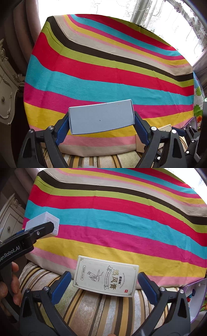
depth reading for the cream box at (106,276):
10.8 cm
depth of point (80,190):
24.5 cm
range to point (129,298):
12.3 cm
